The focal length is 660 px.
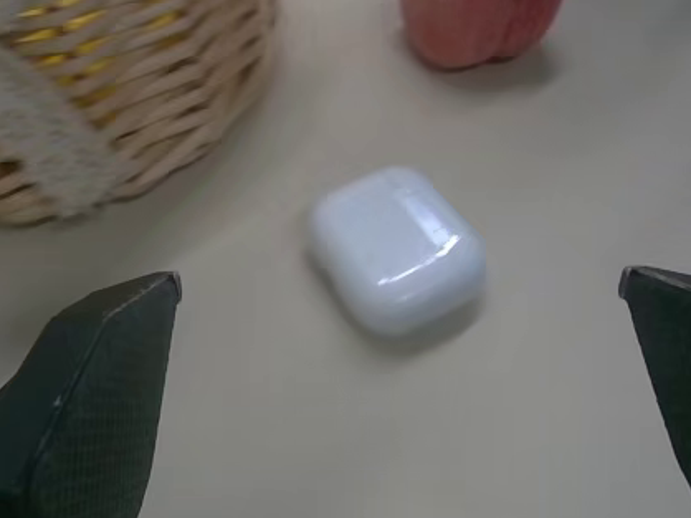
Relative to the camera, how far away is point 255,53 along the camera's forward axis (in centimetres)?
22.4

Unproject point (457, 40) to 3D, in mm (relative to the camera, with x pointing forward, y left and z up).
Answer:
(248, -42, 84)

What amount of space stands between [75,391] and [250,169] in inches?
6.50

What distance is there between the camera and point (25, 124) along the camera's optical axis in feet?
0.574

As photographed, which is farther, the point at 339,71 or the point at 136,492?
the point at 339,71

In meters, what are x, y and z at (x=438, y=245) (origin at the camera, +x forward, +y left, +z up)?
(0.193, -0.027, 0.004)

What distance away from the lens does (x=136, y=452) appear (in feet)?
0.257

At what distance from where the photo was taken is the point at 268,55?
245 millimetres

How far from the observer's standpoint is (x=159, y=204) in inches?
8.42

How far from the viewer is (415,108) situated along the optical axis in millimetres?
244

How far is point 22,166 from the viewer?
18.9 centimetres

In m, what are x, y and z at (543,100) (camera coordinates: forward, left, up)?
(0.247, -0.075, 0.060)

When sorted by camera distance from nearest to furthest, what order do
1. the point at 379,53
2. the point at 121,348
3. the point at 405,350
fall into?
the point at 121,348, the point at 405,350, the point at 379,53

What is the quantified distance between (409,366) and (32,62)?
0.128m

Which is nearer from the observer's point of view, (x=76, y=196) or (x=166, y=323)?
(x=166, y=323)

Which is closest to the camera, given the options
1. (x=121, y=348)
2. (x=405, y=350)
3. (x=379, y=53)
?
(x=121, y=348)

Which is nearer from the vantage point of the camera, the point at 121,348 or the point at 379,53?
the point at 121,348

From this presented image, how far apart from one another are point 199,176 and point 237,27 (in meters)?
0.051

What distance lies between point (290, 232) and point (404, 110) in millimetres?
70

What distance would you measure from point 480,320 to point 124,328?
13.3 cm

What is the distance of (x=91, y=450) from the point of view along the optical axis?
66 mm

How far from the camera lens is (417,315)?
186 mm
